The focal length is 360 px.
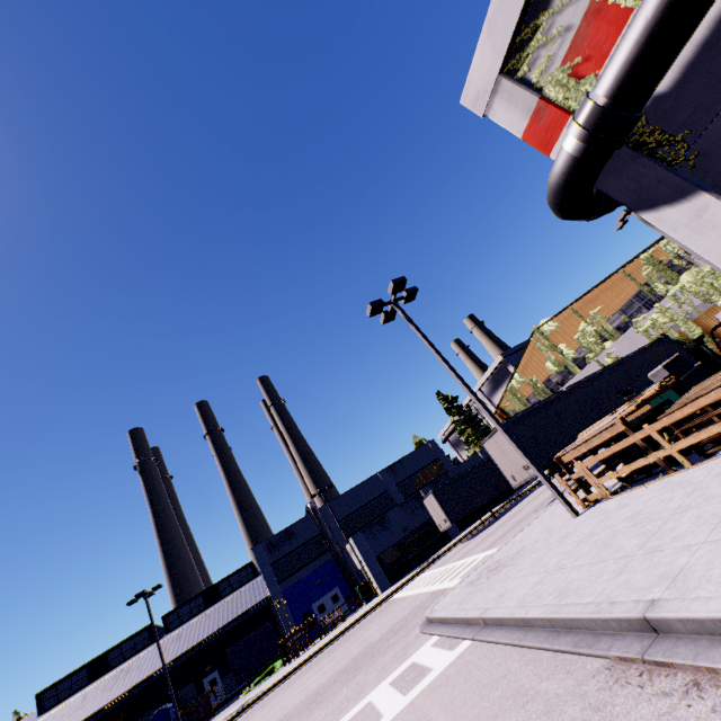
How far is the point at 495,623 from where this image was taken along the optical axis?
7820mm

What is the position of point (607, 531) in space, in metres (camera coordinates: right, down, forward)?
(5.46, 3.77, 7.95)

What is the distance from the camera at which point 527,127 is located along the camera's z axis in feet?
30.9

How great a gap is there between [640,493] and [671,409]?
7.26ft

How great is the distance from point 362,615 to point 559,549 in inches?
838

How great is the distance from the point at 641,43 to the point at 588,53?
2106 mm

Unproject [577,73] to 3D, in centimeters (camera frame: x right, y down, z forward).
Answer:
(497, -657, 827)

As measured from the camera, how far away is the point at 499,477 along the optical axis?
95.8 feet

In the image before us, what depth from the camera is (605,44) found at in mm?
7660

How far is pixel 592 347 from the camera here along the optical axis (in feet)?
93.7

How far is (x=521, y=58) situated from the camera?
9.09m

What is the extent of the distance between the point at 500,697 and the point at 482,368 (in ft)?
234

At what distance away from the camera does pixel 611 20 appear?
7.45 m

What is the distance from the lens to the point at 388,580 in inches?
1197

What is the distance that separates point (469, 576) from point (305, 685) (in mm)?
10214

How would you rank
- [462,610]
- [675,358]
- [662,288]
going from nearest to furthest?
[462,610] < [675,358] < [662,288]

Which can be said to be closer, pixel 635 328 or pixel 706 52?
pixel 706 52

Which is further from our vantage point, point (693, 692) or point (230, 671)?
point (230, 671)

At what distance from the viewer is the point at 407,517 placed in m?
33.7

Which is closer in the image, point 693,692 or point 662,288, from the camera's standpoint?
point 693,692

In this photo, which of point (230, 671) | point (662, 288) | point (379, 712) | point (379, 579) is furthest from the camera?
point (230, 671)

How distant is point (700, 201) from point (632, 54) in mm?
3062

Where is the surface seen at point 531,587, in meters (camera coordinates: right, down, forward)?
(3.74, 4.98, 7.90)
